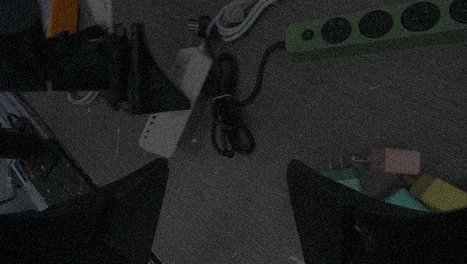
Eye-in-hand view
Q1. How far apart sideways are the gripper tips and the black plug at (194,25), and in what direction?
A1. left: 6.2 cm

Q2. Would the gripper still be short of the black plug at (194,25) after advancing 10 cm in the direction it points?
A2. yes

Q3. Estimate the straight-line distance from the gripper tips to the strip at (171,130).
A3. ~19.6 cm

